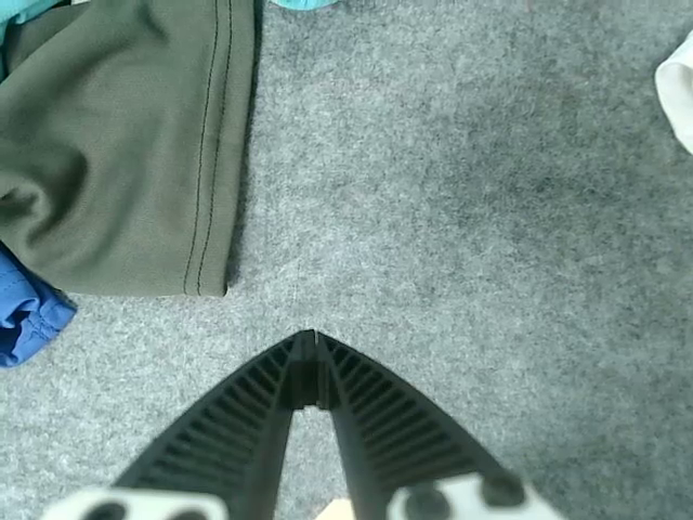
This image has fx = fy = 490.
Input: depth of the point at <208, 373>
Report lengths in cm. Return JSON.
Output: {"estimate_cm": 24.9}
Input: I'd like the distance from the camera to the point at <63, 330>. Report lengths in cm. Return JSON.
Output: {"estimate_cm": 25.9}
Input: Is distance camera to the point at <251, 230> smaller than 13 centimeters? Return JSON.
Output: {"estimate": false}
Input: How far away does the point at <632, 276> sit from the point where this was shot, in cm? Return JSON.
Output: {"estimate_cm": 21.8}
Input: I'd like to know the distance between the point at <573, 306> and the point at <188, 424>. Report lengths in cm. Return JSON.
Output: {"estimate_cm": 18.4}
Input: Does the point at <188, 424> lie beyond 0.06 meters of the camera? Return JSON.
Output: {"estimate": true}
